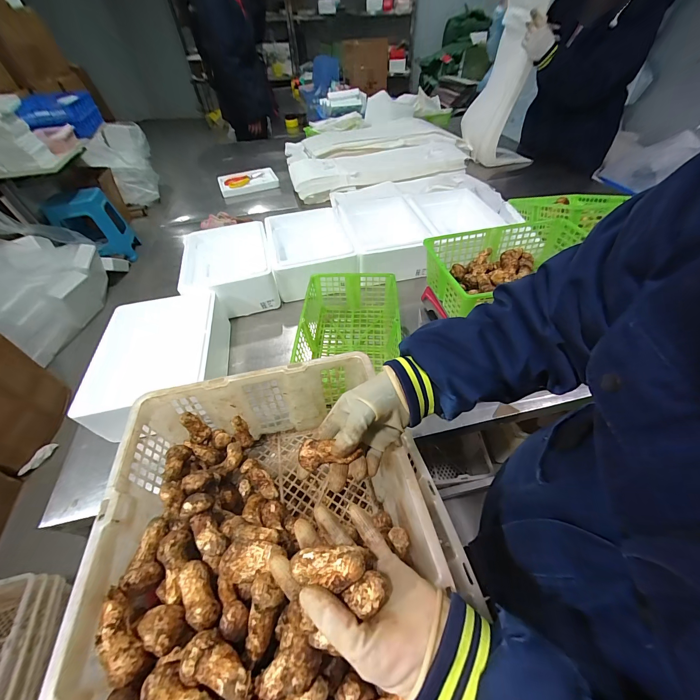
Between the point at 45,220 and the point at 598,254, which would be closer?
the point at 598,254

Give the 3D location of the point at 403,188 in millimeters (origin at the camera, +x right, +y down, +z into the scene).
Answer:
(210, -630, 1165)

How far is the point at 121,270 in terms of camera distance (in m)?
2.005

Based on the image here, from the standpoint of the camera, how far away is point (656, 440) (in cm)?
17.3

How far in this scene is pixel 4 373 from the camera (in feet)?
3.876

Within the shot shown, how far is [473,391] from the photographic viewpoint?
0.321 metres

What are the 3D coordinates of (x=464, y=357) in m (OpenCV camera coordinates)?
(0.124, 0.008, 0.323)

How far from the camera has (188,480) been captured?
39.8 cm

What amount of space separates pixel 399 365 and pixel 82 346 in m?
2.072

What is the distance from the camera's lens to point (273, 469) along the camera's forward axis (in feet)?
1.672

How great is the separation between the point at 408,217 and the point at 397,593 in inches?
39.32

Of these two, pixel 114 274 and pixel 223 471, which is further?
pixel 114 274

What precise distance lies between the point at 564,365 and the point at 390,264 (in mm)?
593

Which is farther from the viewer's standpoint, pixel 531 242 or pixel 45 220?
pixel 45 220

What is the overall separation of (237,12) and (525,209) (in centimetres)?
172.5

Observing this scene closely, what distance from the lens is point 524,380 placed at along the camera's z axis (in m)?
0.336

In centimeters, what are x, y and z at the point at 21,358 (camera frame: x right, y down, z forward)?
(-139.0, 3.7, 126.1)

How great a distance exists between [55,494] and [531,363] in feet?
2.708

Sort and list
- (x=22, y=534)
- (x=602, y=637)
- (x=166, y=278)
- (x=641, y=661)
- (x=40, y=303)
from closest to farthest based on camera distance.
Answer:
(x=641, y=661), (x=602, y=637), (x=166, y=278), (x=22, y=534), (x=40, y=303)

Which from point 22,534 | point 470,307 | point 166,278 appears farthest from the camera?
point 22,534

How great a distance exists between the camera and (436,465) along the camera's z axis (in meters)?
1.248

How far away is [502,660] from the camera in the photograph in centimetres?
20.0

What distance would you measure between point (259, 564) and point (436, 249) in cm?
65.0
